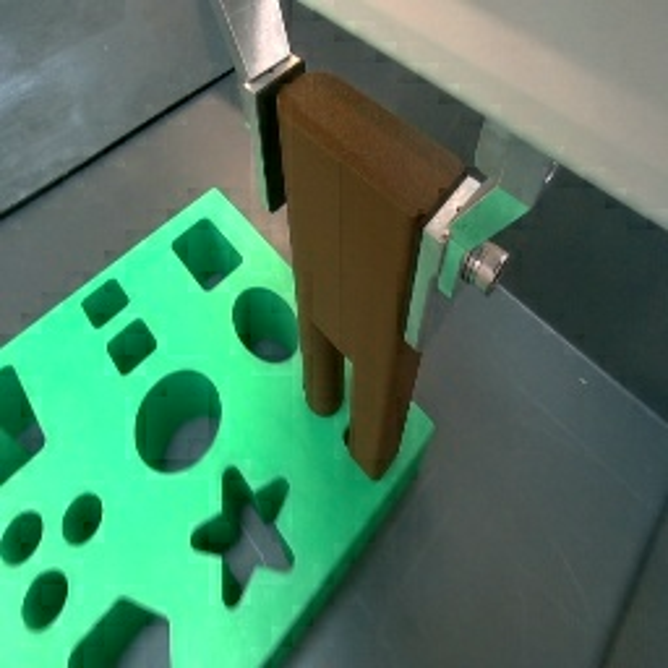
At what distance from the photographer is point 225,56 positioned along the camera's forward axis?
0.495m

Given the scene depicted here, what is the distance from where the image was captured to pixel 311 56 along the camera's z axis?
0.396 metres

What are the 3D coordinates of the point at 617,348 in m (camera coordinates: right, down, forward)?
(0.218, 0.008, 0.302)

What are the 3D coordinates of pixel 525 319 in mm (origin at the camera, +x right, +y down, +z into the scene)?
(166, -9, 338)

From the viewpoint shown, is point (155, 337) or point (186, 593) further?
point (155, 337)

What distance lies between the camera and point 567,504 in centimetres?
27.3

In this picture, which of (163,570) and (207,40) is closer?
(163,570)

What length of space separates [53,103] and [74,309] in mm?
234

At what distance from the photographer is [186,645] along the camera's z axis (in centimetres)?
19.5

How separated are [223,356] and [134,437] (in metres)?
0.064

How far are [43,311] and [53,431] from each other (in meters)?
0.141

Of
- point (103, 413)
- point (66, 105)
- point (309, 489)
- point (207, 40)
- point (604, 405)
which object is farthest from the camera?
point (207, 40)

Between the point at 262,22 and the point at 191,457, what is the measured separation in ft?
0.727

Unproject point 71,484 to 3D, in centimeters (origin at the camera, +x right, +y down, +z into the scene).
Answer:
(-14.6, 6.4, 23.1)

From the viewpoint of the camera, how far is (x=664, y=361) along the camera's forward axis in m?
0.282

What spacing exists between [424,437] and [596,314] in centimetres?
16.7

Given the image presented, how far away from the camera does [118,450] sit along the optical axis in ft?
0.785

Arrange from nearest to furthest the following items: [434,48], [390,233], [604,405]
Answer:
[434,48] → [390,233] → [604,405]

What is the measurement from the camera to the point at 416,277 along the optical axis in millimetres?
120

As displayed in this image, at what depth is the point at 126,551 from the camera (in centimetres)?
21.4

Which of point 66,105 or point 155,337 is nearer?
point 155,337

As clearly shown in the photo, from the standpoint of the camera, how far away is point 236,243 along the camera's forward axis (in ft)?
1.021

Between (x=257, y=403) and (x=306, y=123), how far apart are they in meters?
0.156
